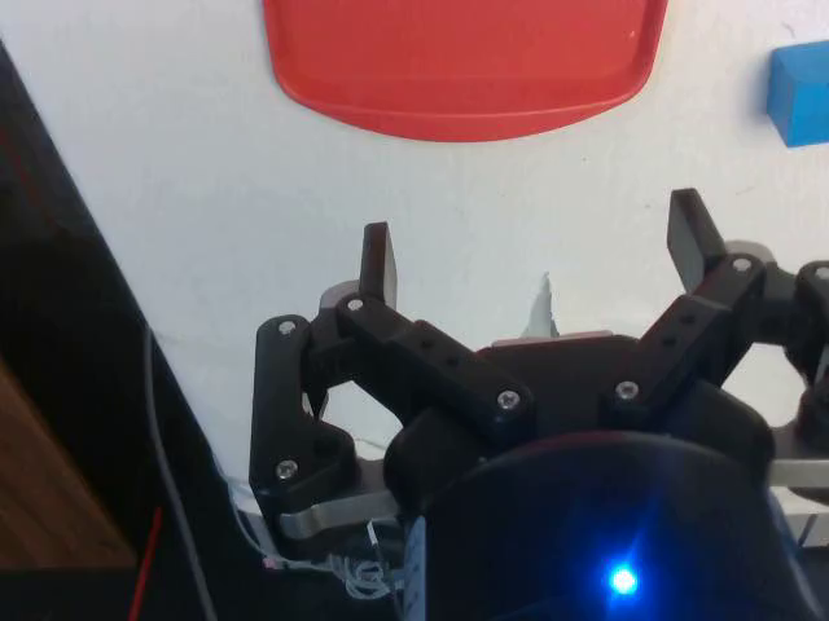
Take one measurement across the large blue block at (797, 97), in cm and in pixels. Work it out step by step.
True span ≈ 6.7 cm
Endpoints: (797, 45), (797, 146)
Span in pixels = 146 - 45 = 101 px
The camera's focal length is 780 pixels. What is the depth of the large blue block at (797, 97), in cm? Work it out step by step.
Distance from the camera = focal length · true span / span in pixels = 780 · 6.7 / 101 = 51.7 cm
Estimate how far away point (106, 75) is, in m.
0.565
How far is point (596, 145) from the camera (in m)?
0.596
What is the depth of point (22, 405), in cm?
93.3
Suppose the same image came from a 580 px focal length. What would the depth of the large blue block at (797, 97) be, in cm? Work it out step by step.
Distance from the camera = focal length · true span / span in pixels = 580 · 6.7 / 101 = 38.5 cm
